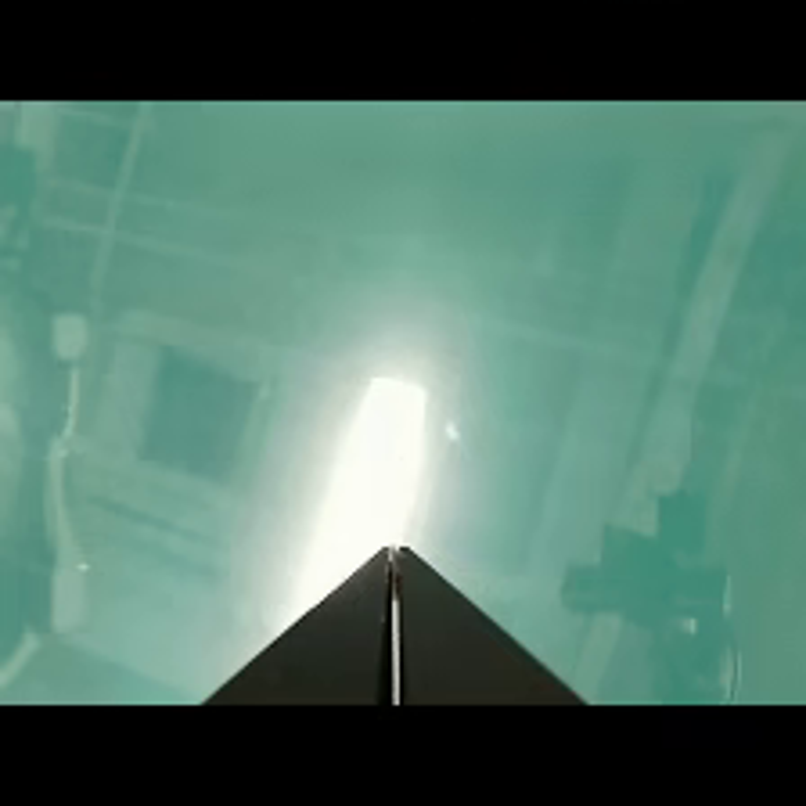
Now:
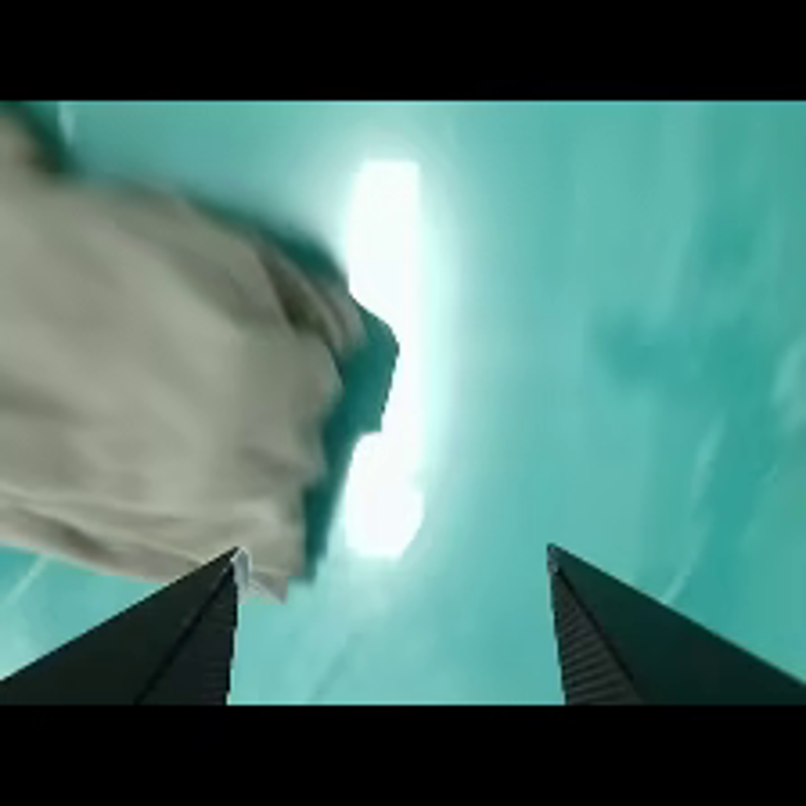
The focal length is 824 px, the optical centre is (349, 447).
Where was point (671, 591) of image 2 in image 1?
out of view
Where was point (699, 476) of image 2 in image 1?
out of view
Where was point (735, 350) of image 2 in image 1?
out of view
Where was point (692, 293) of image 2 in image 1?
out of view
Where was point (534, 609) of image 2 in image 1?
out of view
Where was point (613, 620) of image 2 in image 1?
on the gripper
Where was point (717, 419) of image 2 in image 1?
out of view
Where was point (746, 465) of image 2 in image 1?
out of view
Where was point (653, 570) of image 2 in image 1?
out of view
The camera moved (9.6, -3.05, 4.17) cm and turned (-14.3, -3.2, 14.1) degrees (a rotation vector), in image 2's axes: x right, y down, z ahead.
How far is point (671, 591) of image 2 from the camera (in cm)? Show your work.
In image 1: out of view, so can't triangulate
Depth by eye ≈ 34.4 cm
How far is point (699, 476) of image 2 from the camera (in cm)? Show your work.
In image 1: out of view, so can't triangulate
Depth by eye ≈ 32.9 cm
